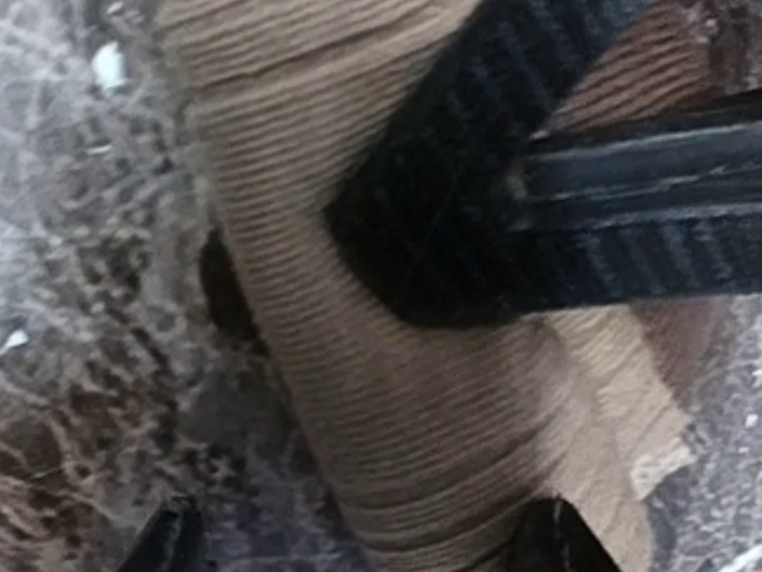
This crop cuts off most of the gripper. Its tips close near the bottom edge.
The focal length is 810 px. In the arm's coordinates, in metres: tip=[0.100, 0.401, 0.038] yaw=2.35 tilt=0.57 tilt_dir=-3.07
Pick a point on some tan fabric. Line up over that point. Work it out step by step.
Tan fabric: pixel (311, 10)
Where the gripper would land: (344, 519)
Offset right in the image ≈ -0.005 m
Offset up in the image ≈ 0.054 m
Image right, in the arm's axes = (cos(yaw), sin(yaw)) = (cos(2.35), sin(2.35)) = (-0.703, 0.711)
Image up, in the arm's axes = (-sin(yaw), cos(yaw)) = (-0.711, -0.703)
Move = offset right × image right + offset up × image up = -0.005 × (-0.703, 0.711) + 0.054 × (-0.711, -0.703) = (-0.035, -0.042) m
Goal = tip + move = (0.100, 0.401) + (-0.035, -0.042) = (0.065, 0.359) m
Distance to move = √((-0.035)² + (-0.042)²) = 0.055 m
Lined up already (within 0.02 m)? 0.055 ≥ 0.02, so no
